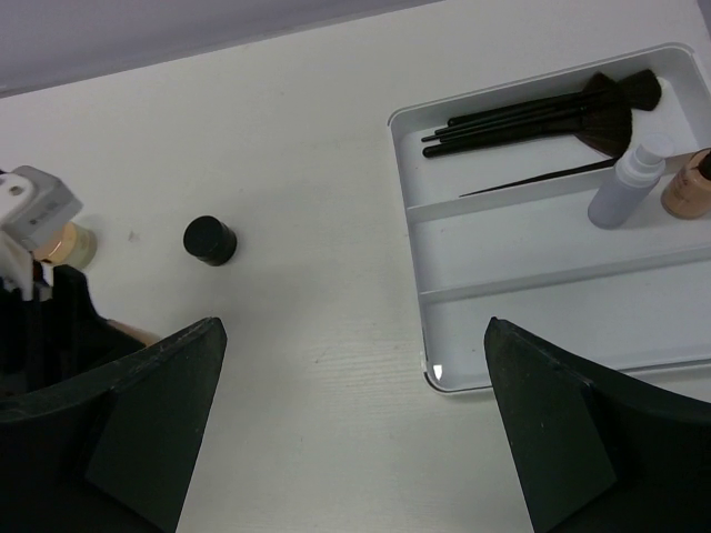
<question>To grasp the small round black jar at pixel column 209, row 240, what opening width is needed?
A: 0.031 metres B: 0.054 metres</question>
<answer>B: 0.054 metres</answer>
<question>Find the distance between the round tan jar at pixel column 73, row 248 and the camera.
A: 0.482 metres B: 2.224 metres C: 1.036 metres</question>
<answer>A: 0.482 metres</answer>
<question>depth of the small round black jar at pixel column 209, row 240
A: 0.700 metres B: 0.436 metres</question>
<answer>B: 0.436 metres</answer>
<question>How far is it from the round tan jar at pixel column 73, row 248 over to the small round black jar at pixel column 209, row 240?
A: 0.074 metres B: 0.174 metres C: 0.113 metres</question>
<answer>B: 0.174 metres</answer>
